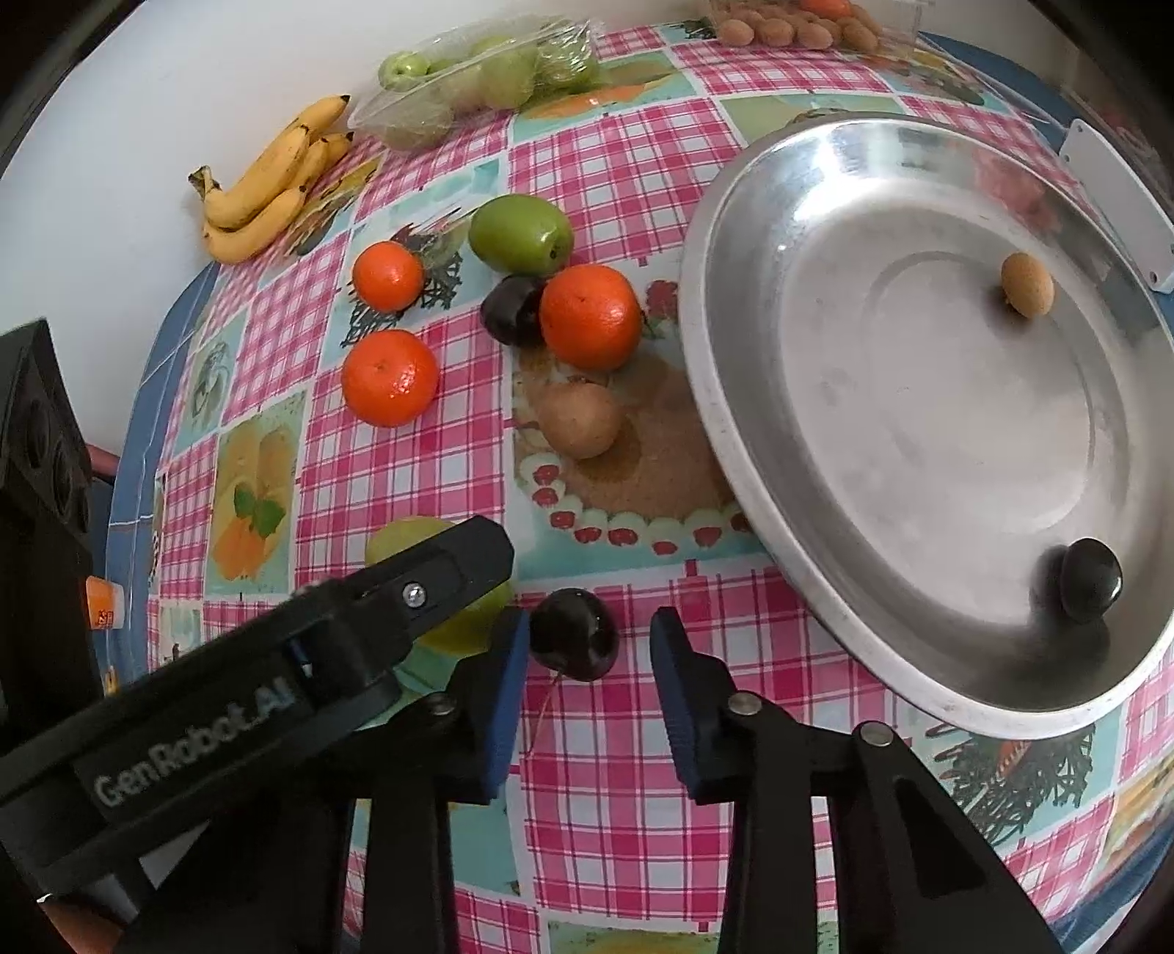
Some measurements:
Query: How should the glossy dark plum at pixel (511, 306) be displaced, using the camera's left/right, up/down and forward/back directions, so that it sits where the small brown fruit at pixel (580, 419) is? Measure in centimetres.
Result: 2.5 cm to the right; 4.7 cm down; 2.1 cm back.
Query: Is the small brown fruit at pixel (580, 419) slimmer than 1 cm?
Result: No.
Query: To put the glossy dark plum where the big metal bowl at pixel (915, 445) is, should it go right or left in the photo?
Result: Right.
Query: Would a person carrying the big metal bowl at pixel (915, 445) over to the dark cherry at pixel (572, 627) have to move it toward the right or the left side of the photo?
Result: Left.
